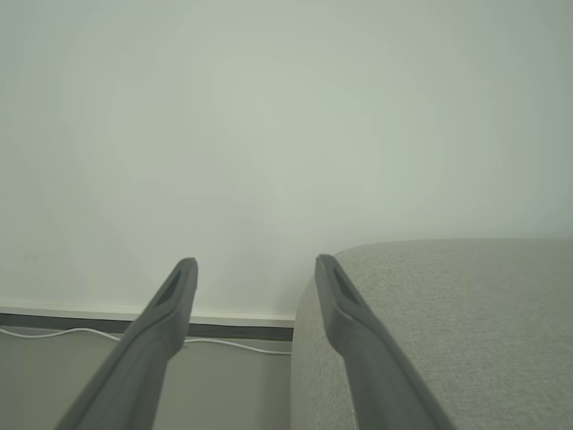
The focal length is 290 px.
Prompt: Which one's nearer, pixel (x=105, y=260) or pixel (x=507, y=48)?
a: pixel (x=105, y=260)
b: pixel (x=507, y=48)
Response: b

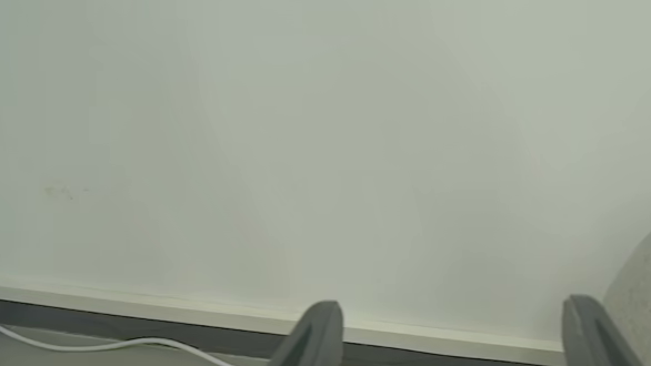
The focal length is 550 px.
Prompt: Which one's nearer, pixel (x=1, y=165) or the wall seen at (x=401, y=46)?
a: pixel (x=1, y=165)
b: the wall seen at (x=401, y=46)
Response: b

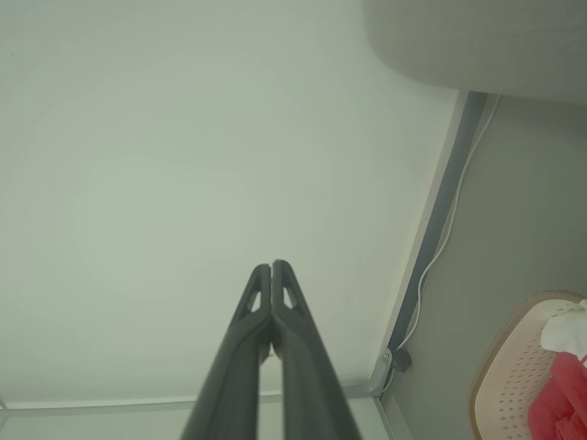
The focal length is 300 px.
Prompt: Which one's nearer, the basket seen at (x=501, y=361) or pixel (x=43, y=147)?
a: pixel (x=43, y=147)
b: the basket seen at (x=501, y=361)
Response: b

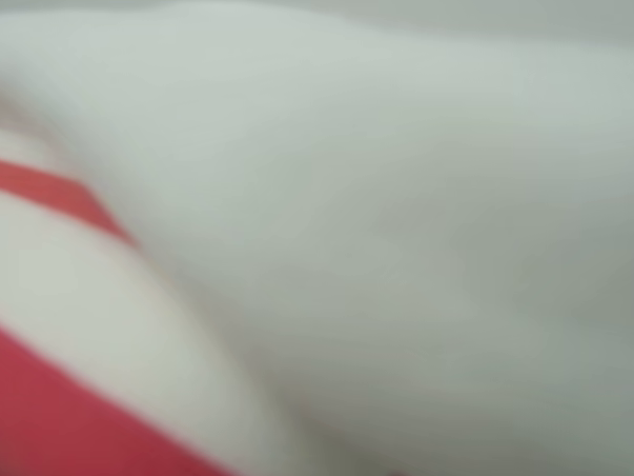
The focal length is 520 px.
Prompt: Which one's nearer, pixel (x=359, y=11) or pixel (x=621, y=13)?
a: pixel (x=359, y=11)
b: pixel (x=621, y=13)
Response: b

